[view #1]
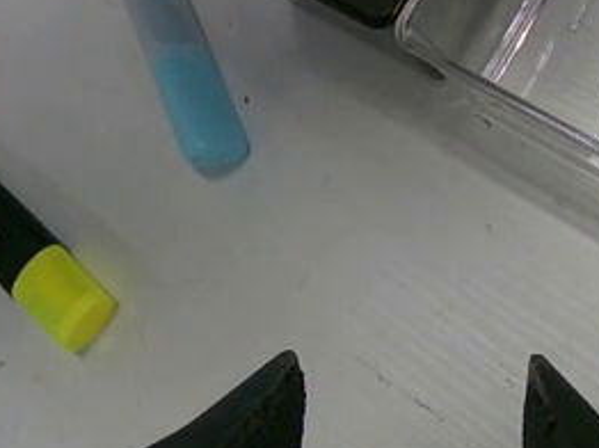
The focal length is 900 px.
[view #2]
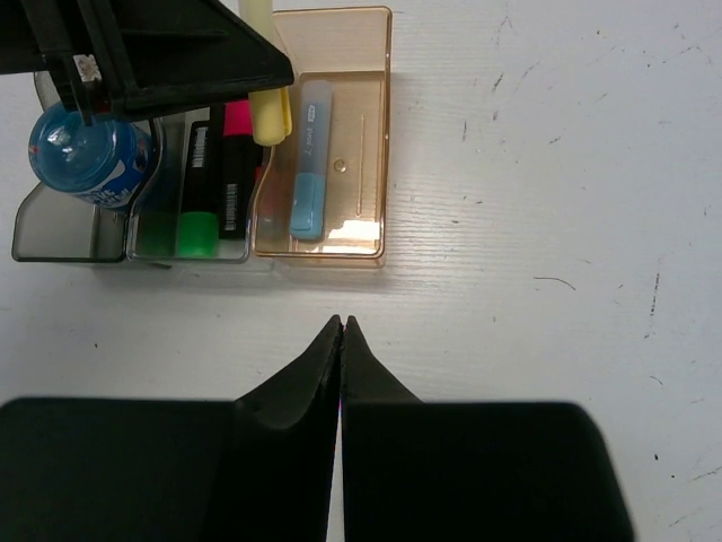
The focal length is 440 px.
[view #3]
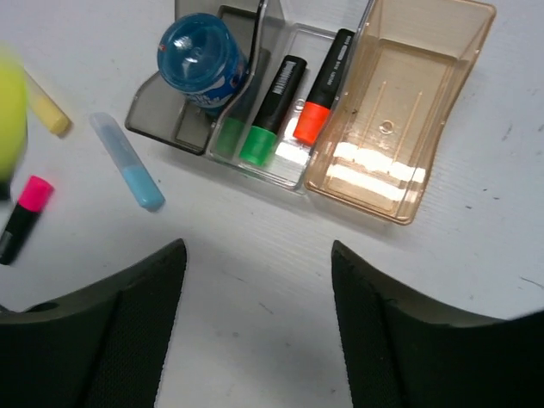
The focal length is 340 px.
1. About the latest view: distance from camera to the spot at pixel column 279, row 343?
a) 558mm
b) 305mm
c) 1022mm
b)
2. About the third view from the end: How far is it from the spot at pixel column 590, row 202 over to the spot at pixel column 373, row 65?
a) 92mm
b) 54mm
a)
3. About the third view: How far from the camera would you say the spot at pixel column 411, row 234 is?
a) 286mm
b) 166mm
a)
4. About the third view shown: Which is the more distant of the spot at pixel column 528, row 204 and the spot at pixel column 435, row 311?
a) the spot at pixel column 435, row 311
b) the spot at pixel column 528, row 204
b)
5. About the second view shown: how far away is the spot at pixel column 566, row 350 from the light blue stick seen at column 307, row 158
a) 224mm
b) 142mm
a)
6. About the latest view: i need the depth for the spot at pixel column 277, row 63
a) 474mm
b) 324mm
b)
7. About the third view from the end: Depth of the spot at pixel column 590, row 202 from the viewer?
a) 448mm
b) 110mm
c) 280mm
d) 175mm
c)
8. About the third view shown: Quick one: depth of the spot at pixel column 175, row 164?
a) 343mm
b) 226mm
a)
